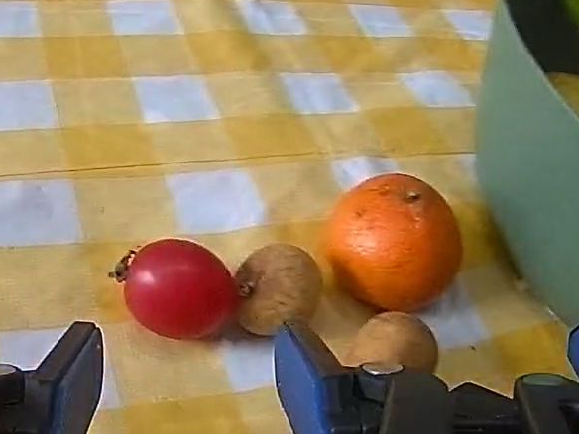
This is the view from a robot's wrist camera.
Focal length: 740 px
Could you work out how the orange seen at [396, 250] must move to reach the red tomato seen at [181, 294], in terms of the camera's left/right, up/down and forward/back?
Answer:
Left by 6.4cm / down by 1.0cm / back by 1.4cm.
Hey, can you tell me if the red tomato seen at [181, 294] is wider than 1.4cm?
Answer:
Yes.
